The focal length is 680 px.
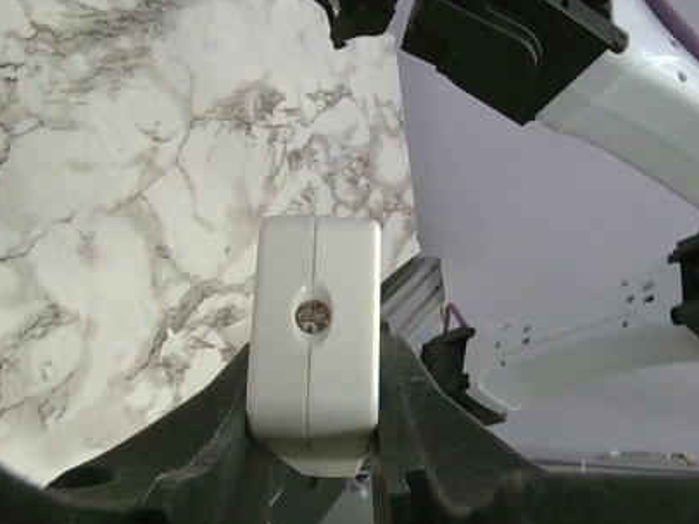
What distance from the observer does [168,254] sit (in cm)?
42.0

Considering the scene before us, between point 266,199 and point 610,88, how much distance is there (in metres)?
0.297

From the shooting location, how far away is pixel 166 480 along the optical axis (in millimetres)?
73

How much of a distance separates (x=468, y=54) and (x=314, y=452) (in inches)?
8.34

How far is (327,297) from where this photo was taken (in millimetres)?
103

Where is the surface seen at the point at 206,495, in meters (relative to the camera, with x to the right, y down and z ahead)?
(-0.016, 0.026, 0.076)

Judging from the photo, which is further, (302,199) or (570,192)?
(570,192)

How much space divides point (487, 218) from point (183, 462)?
809 mm

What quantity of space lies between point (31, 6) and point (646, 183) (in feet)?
2.189

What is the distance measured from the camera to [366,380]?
0.326 ft

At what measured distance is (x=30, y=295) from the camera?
32.6 centimetres

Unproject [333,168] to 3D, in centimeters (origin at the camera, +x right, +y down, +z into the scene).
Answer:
(-1.4, -8.9, 64.0)

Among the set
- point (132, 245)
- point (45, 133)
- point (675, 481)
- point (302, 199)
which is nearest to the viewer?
point (675, 481)

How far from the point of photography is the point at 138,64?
0.401 m

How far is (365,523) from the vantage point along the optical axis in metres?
0.675

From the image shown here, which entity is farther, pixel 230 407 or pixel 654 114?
pixel 654 114

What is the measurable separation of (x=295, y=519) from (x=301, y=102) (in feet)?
1.147

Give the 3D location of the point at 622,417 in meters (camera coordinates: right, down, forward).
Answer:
(0.354, 0.203, 0.865)

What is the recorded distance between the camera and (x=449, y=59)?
281mm

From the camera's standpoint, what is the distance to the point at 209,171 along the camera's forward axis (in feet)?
1.519

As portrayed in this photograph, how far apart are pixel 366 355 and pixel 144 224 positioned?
0.328 metres

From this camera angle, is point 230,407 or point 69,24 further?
point 69,24

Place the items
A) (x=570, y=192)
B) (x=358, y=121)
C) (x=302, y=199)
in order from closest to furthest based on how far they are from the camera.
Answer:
(x=302, y=199) → (x=358, y=121) → (x=570, y=192)
